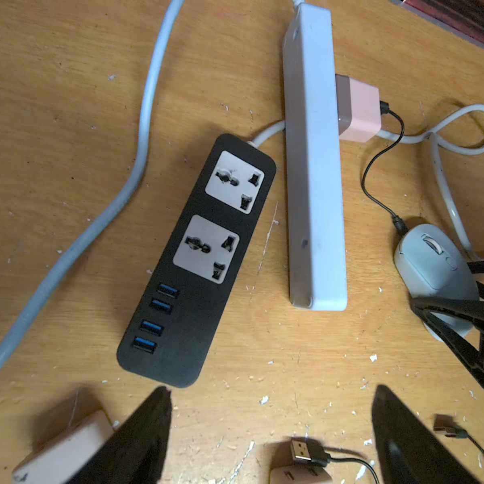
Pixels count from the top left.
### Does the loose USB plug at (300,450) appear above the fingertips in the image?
no

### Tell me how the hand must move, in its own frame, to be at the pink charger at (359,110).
right: 7.6 cm, up: 7.9 cm, forward: 18.0 cm

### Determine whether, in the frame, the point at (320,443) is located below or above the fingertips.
below

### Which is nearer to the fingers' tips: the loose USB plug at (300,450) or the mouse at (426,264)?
the loose USB plug

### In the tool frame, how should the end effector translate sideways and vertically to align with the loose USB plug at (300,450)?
right: 2.5 cm, down: 12.7 cm

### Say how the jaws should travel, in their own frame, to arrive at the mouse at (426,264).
right: 14.4 cm, down: 3.7 cm, forward: 14.8 cm

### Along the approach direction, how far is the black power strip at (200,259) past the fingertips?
around 9.0 cm

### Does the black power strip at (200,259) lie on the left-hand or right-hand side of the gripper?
left

